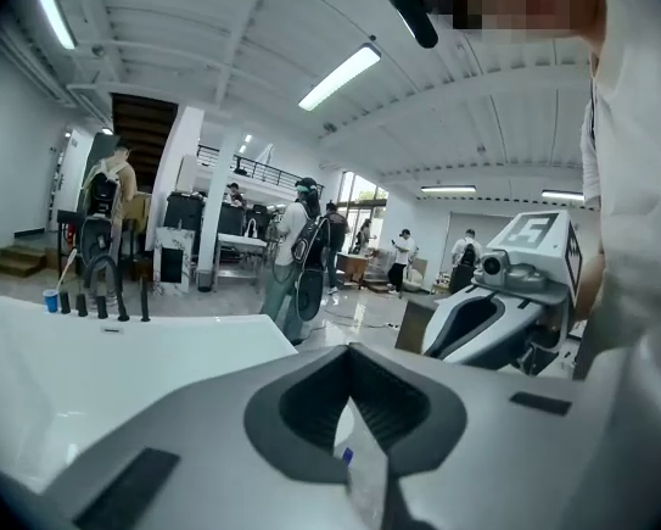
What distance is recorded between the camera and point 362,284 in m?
4.432

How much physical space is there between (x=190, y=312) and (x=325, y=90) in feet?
9.011

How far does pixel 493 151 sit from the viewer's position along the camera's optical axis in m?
1.884

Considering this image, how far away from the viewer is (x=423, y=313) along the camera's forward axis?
100.8 centimetres

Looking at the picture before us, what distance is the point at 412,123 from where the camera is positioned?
2.021m

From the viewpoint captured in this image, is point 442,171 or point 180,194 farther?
point 442,171

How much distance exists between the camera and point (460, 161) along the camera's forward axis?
252.8 cm

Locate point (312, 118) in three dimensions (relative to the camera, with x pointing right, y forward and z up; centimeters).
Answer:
(-34.0, 245.7, 235.4)

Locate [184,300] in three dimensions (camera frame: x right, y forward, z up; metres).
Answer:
(-1.772, 1.925, -0.446)

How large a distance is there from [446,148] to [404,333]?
2998 mm

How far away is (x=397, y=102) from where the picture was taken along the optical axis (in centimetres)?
166.8

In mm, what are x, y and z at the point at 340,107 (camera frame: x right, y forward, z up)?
(97, 2073, 2218)

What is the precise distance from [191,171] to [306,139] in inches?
98.70

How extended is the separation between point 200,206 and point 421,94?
11.137 ft

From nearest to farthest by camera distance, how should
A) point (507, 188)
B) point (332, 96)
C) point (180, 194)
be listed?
point (332, 96)
point (180, 194)
point (507, 188)

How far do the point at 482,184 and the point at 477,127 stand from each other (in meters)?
1.932

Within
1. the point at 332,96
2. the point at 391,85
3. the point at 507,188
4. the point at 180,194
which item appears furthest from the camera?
the point at 507,188

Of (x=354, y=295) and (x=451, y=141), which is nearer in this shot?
(x=451, y=141)

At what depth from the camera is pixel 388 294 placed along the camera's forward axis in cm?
424.3

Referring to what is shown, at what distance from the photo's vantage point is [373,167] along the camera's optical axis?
12.757ft

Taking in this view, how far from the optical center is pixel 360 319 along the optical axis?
252.3 centimetres

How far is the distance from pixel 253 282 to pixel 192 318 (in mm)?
2655

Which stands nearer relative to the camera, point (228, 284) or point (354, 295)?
point (228, 284)
